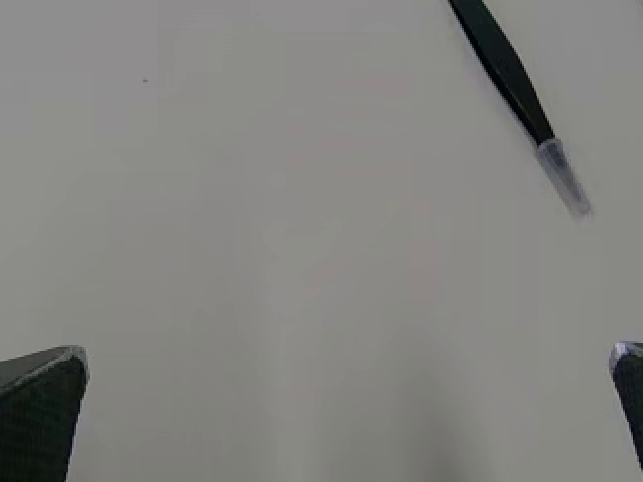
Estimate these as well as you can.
> Give me the range from the camera to the spot at (188, 305).
16.7 cm
> Which sits closer to the camera, the spot at (442, 415) or the spot at (570, 174), in this frame?
the spot at (442, 415)
> How far is the spot at (188, 305) located from the spot at (570, 174)?
9.7 cm
> how about the spot at (347, 459), is it farther than 30 cm from the camera
Reply YES or NO.
NO
> How far is the spot at (200, 295) from me, looking through this camera?
16.9 cm
> The spot at (347, 459) from the spot at (442, 415), distance?
2.1 cm
> If I'm looking through this camera, how far away is the spot at (210, 212)?
18.5 cm
> What's the range from the camera to the spot at (261, 321)?
16.5 cm
